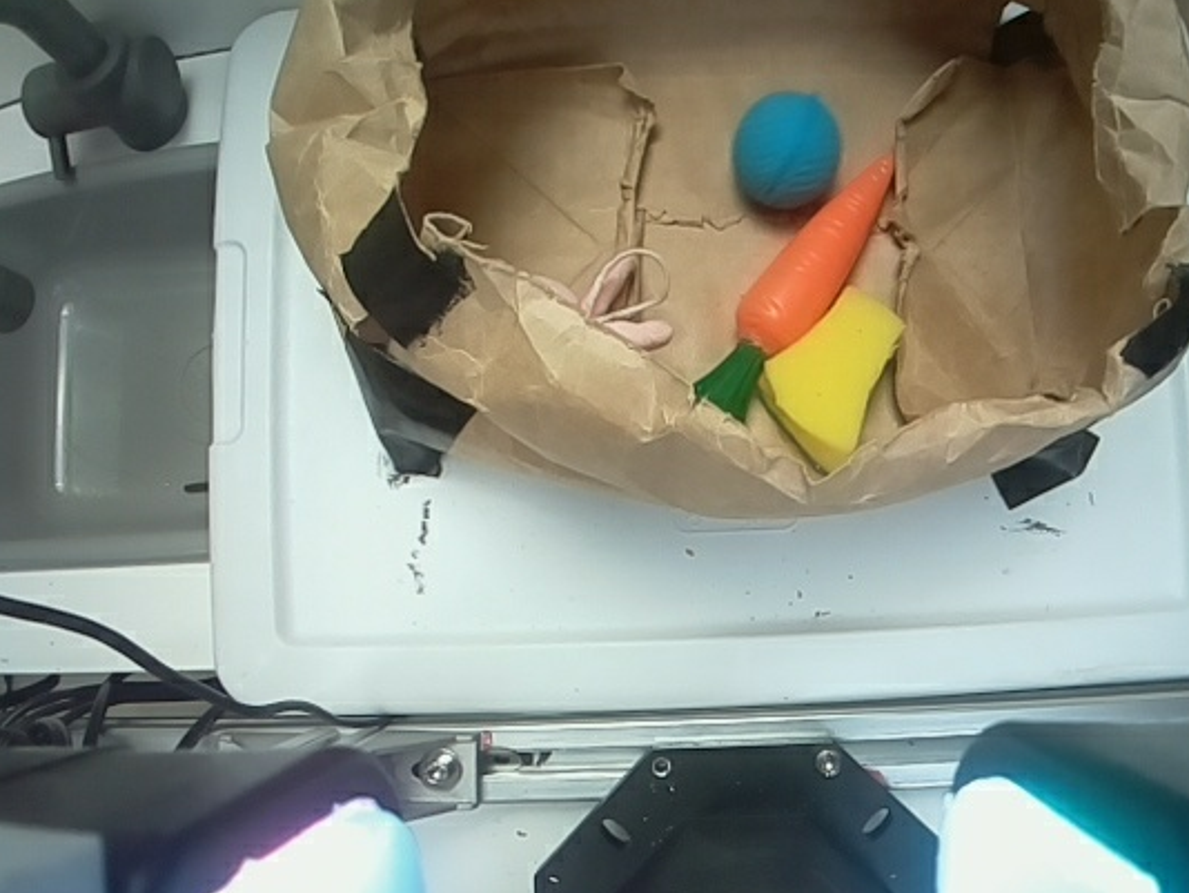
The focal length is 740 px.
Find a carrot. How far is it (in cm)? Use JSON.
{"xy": [809, 272], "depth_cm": 25.9}
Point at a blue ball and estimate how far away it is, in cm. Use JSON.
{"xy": [789, 134], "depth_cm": 24.9}
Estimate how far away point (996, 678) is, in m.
0.270
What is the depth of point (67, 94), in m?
0.269
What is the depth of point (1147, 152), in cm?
18.5
